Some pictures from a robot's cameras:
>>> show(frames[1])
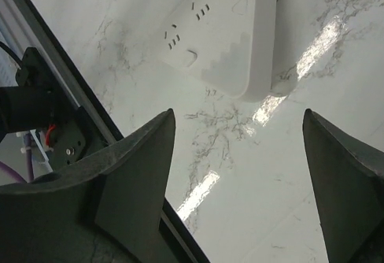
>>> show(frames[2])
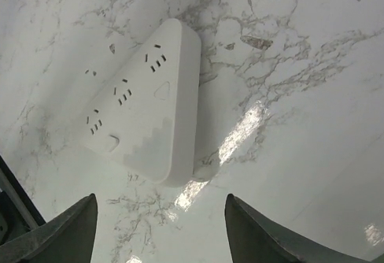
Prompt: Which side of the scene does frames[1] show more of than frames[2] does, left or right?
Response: Left

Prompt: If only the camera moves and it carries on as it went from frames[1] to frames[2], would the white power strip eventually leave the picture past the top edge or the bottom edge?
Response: The bottom edge

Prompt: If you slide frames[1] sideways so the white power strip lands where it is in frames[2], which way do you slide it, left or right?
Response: Left

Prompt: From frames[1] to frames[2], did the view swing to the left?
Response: No

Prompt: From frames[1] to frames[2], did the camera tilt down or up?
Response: Up

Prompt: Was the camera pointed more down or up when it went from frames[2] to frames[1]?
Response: Down

